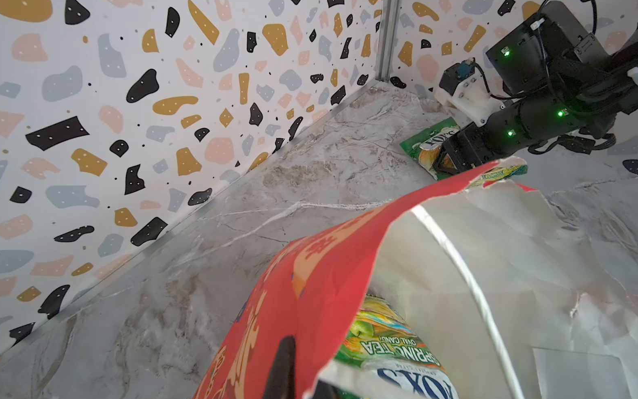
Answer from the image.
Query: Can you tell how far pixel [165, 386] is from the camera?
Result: around 31.0 cm
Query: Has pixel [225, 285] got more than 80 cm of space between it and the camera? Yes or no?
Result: no
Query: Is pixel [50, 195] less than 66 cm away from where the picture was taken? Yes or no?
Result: yes
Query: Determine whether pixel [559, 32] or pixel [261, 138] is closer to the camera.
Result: pixel [559, 32]
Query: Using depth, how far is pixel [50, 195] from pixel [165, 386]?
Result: around 26.1 cm
